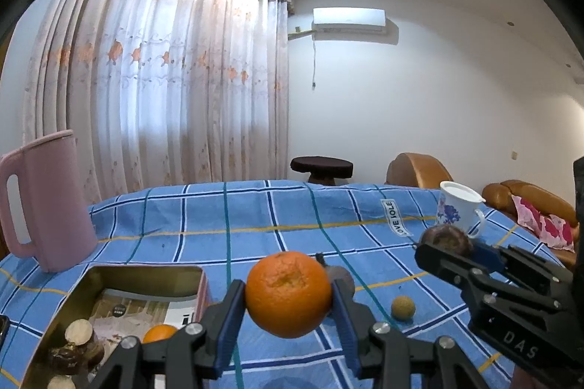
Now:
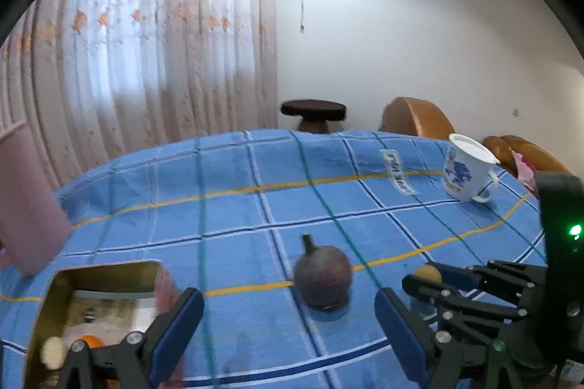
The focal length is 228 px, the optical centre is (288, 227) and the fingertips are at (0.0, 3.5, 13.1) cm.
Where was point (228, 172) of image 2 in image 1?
[251, 212]
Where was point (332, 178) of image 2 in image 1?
[338, 223]
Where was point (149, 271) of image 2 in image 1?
[187, 278]
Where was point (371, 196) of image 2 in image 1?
[371, 237]
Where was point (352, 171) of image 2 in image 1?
[356, 217]
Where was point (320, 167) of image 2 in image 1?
[328, 213]
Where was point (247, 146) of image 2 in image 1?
[268, 192]
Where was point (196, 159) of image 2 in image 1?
[222, 198]
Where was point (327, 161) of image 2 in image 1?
[335, 208]
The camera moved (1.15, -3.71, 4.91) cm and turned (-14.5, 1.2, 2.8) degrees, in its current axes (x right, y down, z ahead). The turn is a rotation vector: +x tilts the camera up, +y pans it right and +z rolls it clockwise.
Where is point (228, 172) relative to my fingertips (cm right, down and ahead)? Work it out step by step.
Same point in image 1: (251, 212)
Lens distortion: too large to triangulate
Estimated depth ≈ 31.3 cm
Right of the camera ≈ -8.5 cm
Down from the camera ≈ -8.0 cm
From the fingertips = (right, down, depth) - fingertips = (-8.5, -8.0, 31.3) - (0.0, 3.5, 13.1) = (-8.5, -11.5, 18.2) cm
Would closing now pinch that exact spot? no
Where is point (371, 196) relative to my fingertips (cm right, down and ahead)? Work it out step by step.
Same point in image 1: (371, 237)
Lens distortion: too large to triangulate
Estimated depth ≈ 30.7 cm
Right of the camera ≈ 11.9 cm
Down from the camera ≈ -4.4 cm
From the fingertips = (right, down, depth) - fingertips = (11.9, -4.4, 30.7) - (0.0, 3.5, 13.1) = (11.9, -7.9, 17.6) cm
Would closing now pinch that exact spot? no
